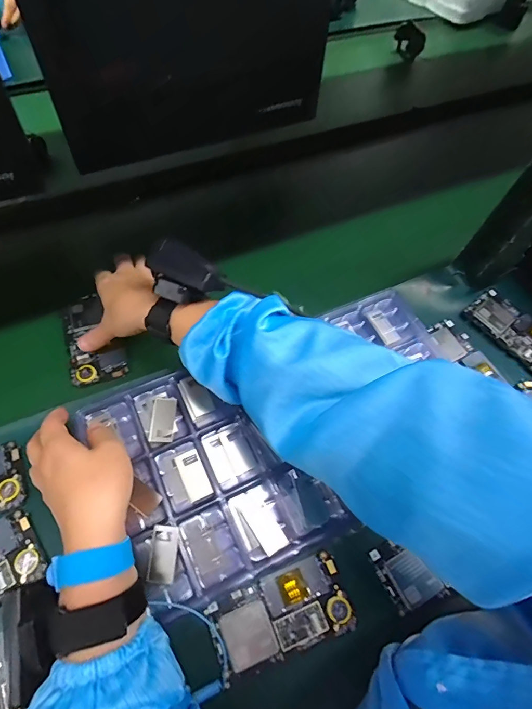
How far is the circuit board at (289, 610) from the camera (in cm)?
34.5
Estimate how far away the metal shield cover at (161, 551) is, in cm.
33.0
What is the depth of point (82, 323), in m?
0.461
